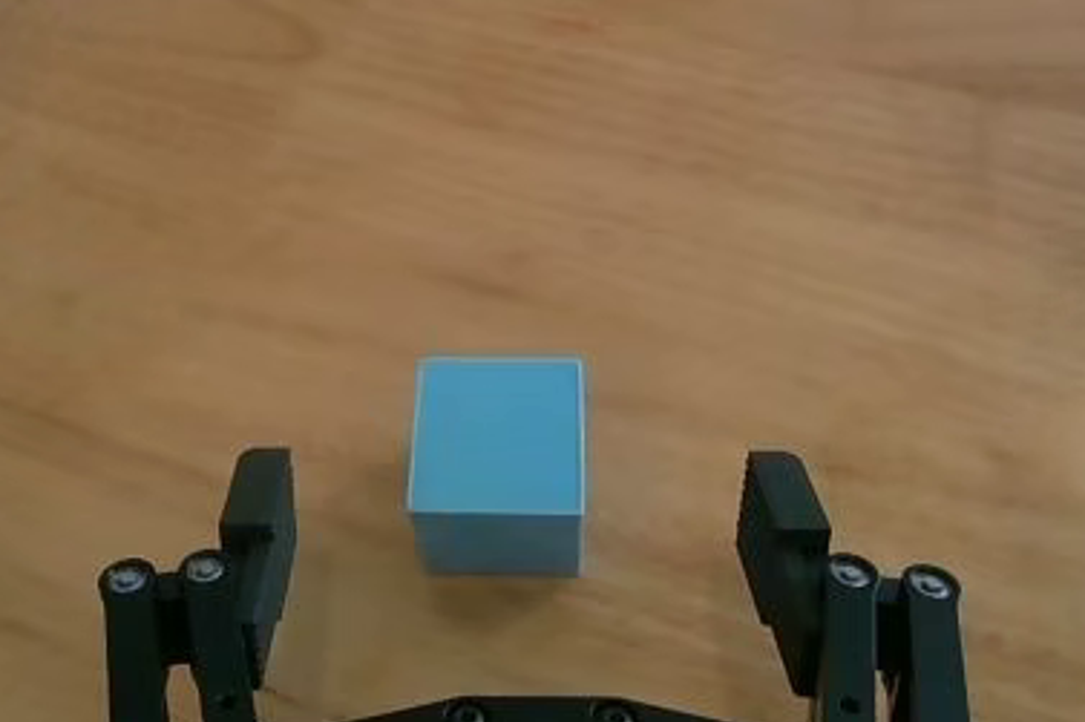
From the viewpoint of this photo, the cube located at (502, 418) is 0.200 m away.
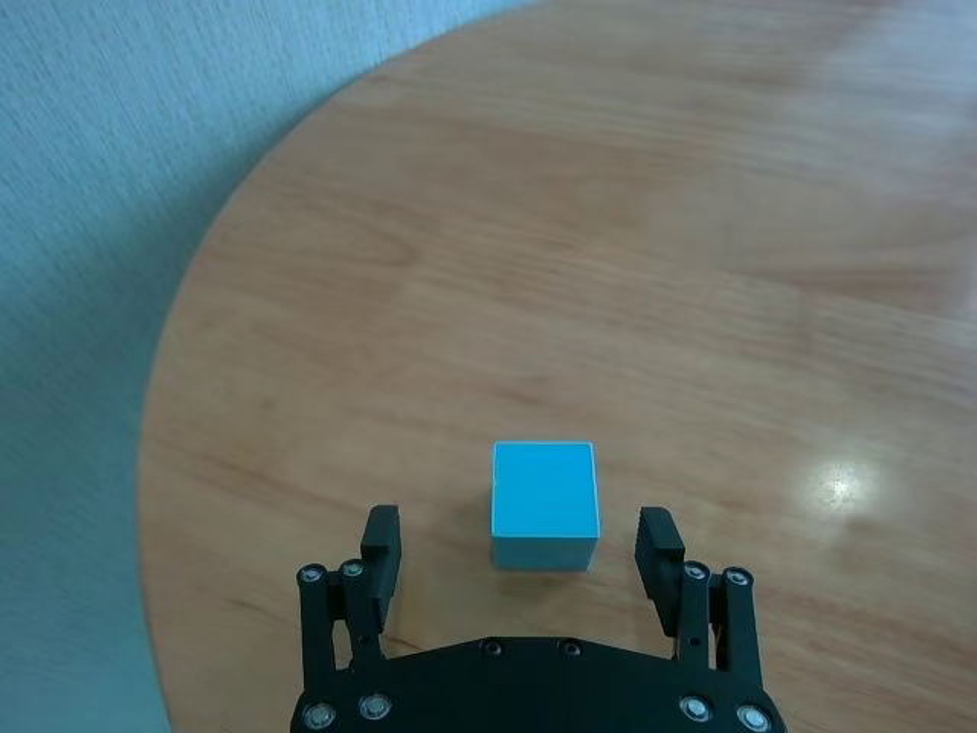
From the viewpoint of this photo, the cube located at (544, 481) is 0.175 m away.
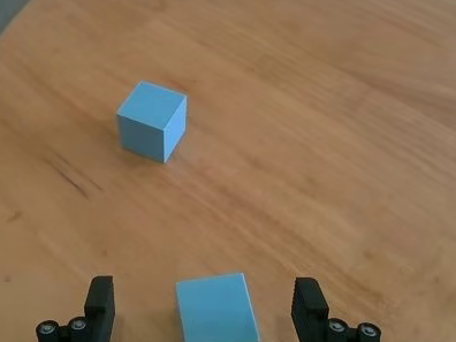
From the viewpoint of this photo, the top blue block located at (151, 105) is 0.256 m away.
